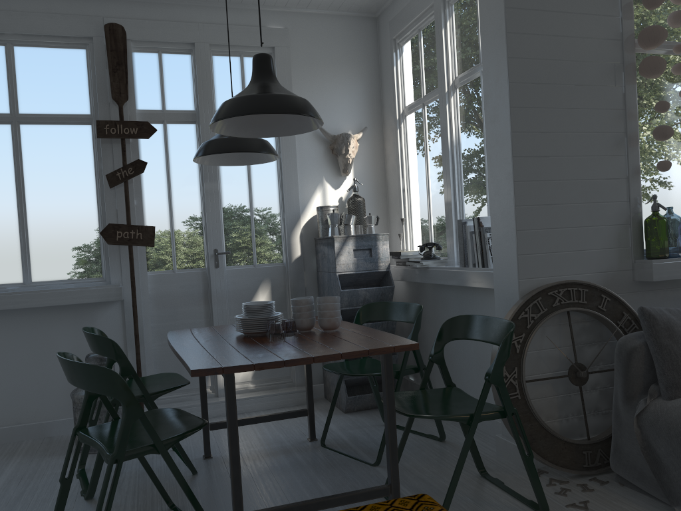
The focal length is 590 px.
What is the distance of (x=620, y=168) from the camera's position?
3801 millimetres

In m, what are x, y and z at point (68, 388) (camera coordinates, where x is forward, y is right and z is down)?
(4.95, -2.29, 1.02)

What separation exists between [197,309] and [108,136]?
1.65 metres

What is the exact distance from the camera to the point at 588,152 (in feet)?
12.2

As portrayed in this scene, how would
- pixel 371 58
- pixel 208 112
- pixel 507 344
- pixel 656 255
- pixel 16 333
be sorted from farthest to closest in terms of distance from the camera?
pixel 656 255, pixel 371 58, pixel 208 112, pixel 16 333, pixel 507 344

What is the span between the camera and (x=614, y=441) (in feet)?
11.0

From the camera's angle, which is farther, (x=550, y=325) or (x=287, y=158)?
(x=287, y=158)

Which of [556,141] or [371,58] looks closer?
[556,141]

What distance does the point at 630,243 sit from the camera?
383cm

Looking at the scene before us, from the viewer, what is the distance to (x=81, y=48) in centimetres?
500

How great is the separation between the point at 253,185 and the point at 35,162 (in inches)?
71.7

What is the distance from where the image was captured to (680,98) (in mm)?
4039

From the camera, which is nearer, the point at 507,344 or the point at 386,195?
the point at 507,344

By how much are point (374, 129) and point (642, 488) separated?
152 inches

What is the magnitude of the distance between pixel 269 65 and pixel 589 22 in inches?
80.6

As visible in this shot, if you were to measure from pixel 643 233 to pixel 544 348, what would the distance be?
43.5 inches

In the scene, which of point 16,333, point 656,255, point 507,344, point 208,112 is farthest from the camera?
point 656,255

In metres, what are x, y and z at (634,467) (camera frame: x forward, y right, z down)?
(3.22, 1.60, 1.10)

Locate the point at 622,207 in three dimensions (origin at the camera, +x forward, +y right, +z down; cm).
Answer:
(381, 182, -38)

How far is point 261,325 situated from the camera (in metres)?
3.52

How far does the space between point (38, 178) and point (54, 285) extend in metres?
0.90

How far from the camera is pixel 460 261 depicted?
14.1 feet

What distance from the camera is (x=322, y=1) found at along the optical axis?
5.39 m
